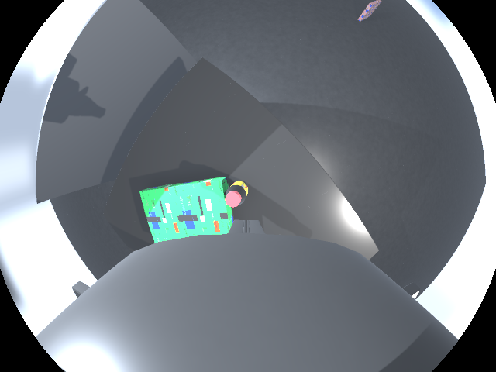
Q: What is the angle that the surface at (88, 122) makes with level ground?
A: 90 deg.
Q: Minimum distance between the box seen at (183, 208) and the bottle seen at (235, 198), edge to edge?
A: 7 millimeters.
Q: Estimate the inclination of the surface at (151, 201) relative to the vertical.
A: 90 deg.
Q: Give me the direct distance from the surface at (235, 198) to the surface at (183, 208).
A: 156 millimeters.
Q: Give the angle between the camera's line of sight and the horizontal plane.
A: 77 deg.
